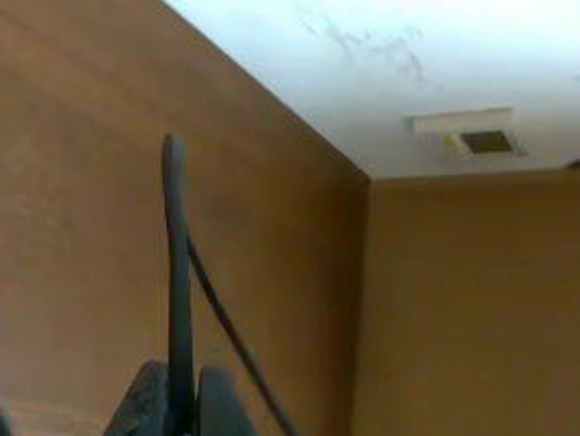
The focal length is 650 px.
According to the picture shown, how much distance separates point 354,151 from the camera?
3.313 ft

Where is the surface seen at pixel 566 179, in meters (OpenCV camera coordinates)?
(0.400, -0.058, 1.009)

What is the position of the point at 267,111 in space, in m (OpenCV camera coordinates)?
(-0.029, -0.134, 0.818)

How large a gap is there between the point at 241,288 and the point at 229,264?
0.123ft

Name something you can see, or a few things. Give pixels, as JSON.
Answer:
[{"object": "black strand", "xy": [253, 370]}]

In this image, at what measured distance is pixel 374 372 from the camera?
41.46 inches

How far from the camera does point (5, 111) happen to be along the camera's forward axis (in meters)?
0.461

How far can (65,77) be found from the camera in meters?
0.515

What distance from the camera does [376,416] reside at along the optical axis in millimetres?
1034

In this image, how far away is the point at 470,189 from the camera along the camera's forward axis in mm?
1068

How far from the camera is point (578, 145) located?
2.978 ft

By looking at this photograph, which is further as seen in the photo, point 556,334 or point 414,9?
point 556,334

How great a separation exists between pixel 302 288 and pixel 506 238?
1.114ft

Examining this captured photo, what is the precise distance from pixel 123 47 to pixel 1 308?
0.855 feet

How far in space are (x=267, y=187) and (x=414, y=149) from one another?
0.270 meters

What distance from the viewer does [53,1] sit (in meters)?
0.502

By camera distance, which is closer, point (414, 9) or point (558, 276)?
point (414, 9)
